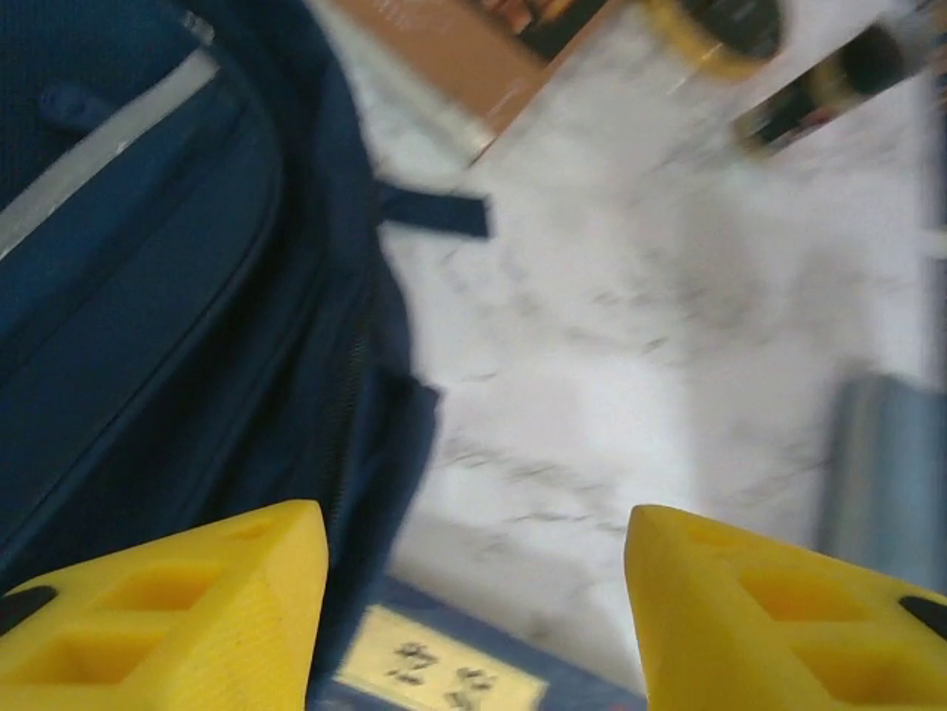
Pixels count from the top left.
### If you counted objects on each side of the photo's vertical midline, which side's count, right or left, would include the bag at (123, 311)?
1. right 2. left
2

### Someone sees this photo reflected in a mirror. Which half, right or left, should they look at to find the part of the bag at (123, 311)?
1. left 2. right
2

